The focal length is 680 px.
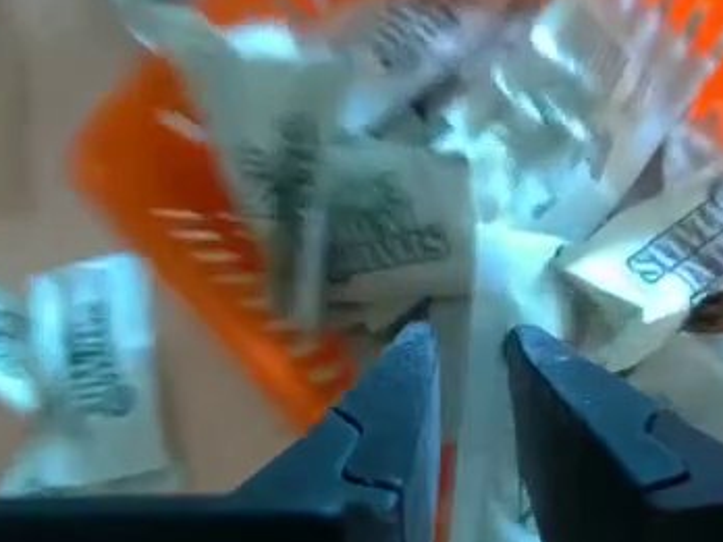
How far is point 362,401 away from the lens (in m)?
0.078

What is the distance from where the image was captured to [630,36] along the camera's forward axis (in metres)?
0.137

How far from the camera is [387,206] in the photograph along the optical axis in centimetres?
14.0

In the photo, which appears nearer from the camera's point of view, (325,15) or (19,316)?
(325,15)

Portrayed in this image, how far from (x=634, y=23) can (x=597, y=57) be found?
0.010m

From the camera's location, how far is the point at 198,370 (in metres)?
0.197

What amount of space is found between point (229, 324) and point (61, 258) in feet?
0.295

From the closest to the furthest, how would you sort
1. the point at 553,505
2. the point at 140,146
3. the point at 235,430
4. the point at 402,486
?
the point at 402,486 < the point at 553,505 < the point at 140,146 < the point at 235,430

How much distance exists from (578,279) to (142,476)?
0.132 meters

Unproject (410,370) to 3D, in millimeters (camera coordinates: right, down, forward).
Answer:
(6, 13, 87)

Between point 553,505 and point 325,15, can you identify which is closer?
point 553,505

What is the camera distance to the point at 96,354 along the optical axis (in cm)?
20.0

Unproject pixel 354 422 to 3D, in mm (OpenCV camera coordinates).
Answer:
(-1, 16, 74)

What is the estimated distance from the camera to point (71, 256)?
212 mm

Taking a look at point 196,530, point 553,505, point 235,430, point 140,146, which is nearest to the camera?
point 196,530

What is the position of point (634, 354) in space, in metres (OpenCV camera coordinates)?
(0.053, 0.016, 0.128)

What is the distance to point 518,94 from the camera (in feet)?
0.479

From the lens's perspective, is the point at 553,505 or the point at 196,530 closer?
the point at 196,530

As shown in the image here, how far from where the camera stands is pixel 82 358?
0.659 feet

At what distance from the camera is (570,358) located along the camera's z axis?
91 millimetres

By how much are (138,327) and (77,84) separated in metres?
0.080

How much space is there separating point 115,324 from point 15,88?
87 mm
